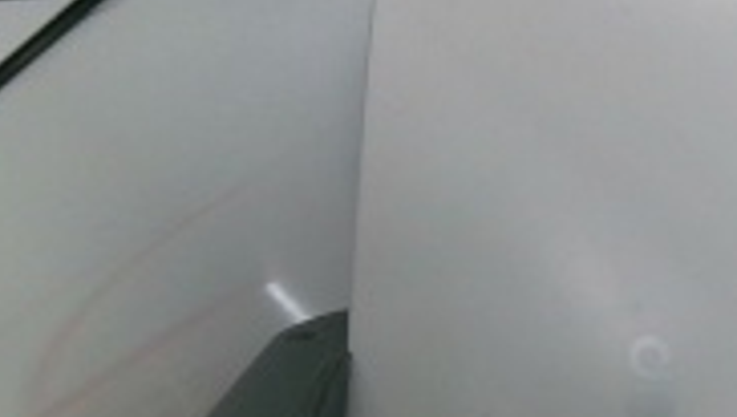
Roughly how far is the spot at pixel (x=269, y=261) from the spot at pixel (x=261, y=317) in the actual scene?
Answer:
0.008 m
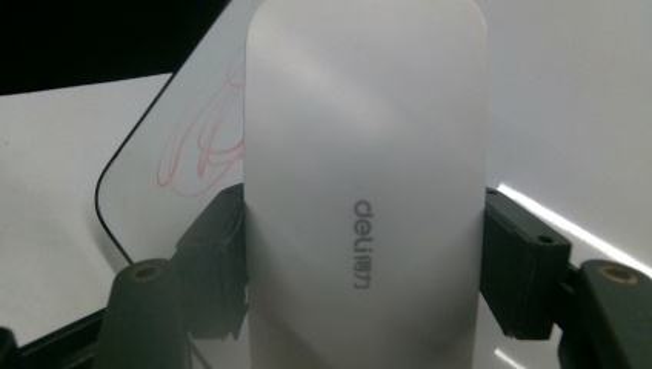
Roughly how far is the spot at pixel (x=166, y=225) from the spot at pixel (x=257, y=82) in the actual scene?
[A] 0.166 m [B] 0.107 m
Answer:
[A]
